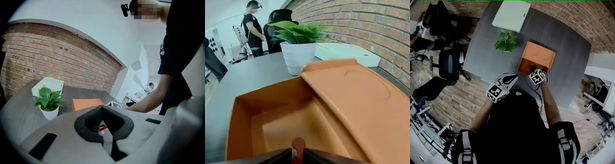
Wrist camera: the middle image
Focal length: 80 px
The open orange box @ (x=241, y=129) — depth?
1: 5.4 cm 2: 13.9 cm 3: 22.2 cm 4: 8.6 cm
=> 4
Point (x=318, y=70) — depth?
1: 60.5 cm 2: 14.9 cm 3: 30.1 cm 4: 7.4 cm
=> 2
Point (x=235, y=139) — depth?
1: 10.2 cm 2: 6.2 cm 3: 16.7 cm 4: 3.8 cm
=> 2
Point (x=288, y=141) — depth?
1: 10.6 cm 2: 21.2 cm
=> 1
